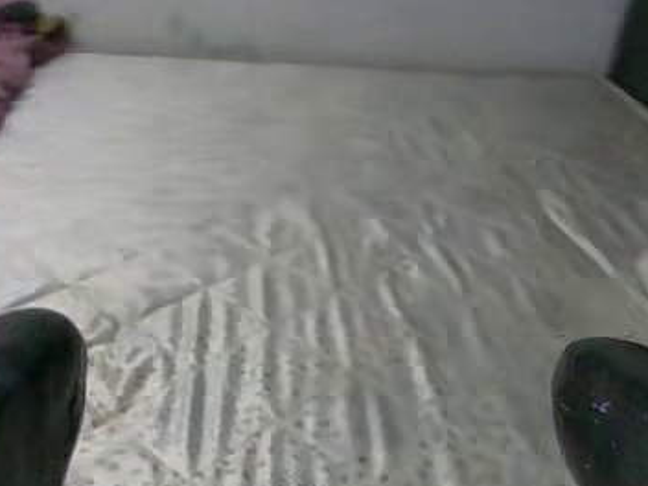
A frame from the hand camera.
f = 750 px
<question>which one is more distant the spot at pixel (x=639, y=409) or the spot at pixel (x=352, y=201)
Reply in plain English.</question>
<answer>The spot at pixel (x=352, y=201) is further away.</answer>
<question>Depth estimate for the spot at pixel (x=619, y=183), please. Reply in plain English.</question>
<answer>Roughly 114.9 centimeters from the viewpoint.</answer>
<question>Relative to the camera, is the spot at pixel (x=402, y=148) nearer than the spot at pixel (x=37, y=225)?</question>
<answer>No</answer>
<question>Which has the larger distance to the camera, the spot at pixel (x=494, y=367) or the spot at pixel (x=400, y=203)? Reply in plain English.</question>
<answer>It would be the spot at pixel (x=400, y=203).</answer>
<question>How far are the spot at pixel (x=494, y=367) and the spot at pixel (x=402, y=148) from each other? Reply in plain English.</question>
<answer>Around 53.0 centimeters, point to point.</answer>
<question>From the spot at pixel (x=352, y=201), how far is the spot at pixel (x=619, y=183)? Reply in plain English.</question>
<answer>The distance is about 42.3 centimeters.</answer>
<question>How far apart, point to point, are the spot at pixel (x=400, y=203) and the spot at pixel (x=639, y=409)? Reply in plain English.</question>
<answer>I'd say 94.0 centimeters.</answer>
